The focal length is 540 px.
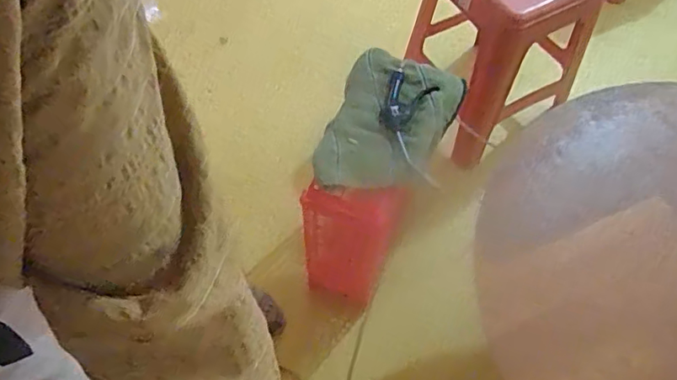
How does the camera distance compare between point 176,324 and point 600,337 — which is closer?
point 176,324

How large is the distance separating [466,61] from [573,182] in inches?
30.10

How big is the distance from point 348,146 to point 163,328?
67.7cm

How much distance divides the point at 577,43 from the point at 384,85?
0.559m

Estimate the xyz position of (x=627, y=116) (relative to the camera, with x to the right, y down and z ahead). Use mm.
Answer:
(485, -124, 900)

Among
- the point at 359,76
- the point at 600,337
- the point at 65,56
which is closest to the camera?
the point at 65,56

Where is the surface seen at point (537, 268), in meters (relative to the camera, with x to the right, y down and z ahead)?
(0.305, 0.121, 0.822)

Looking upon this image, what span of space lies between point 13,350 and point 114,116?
16.26 inches

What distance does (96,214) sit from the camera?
9.05 inches

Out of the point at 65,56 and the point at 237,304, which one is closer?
the point at 65,56

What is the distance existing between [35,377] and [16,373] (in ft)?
0.079

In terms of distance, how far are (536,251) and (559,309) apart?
0.092 metres

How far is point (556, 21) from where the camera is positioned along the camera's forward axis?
1.099 m

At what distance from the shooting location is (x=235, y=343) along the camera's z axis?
30.9 centimetres

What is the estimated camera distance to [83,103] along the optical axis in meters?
0.197

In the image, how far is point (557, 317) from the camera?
79.5 cm

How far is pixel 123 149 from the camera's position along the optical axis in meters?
0.225

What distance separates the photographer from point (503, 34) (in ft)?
3.815

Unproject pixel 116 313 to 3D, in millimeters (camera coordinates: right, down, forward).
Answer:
(-105, 58, 254)

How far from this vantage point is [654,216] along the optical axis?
0.821m

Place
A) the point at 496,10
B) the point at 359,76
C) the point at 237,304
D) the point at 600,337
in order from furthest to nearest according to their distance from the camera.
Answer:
the point at 496,10 > the point at 359,76 > the point at 600,337 > the point at 237,304

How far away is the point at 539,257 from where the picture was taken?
82.7 centimetres
